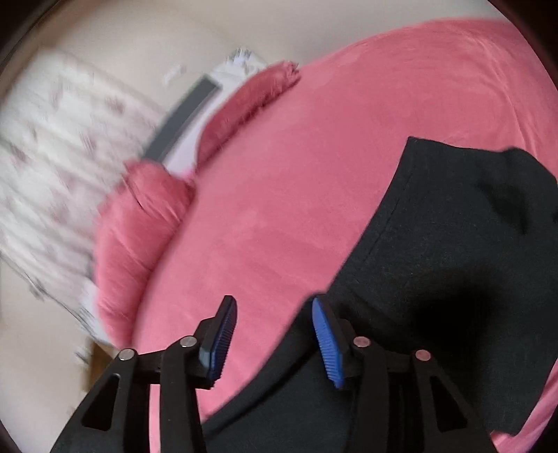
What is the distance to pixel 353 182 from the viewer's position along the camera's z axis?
0.272 metres

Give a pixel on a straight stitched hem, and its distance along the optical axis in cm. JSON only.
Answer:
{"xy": [380, 234], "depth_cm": 17.8}

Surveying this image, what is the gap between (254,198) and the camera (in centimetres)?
46.4

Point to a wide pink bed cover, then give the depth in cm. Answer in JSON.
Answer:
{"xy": [285, 196], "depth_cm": 37.9}

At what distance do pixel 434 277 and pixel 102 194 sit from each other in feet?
6.220

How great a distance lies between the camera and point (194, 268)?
54.7 cm

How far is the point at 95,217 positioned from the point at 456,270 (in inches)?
75.66

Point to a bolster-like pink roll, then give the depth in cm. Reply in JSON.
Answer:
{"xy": [139, 223], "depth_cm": 81.3}

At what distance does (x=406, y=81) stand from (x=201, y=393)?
724mm

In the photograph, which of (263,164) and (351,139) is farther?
(263,164)

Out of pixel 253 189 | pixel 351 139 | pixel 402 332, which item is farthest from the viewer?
pixel 253 189

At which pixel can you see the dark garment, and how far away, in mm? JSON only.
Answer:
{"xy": [436, 264], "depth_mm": 127}

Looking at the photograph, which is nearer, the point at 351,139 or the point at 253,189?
the point at 351,139

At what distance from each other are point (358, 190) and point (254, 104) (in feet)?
2.730

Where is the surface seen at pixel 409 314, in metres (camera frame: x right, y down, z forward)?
(0.103, 0.055, 0.131)

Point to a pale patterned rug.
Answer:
(52, 157)

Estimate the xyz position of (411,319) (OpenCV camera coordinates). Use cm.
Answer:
(10.4, 5.9, 12.9)

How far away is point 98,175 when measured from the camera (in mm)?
1191

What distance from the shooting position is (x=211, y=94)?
149.3 centimetres

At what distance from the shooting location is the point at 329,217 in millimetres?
279

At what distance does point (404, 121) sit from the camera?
24.2cm

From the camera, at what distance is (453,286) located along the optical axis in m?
0.111
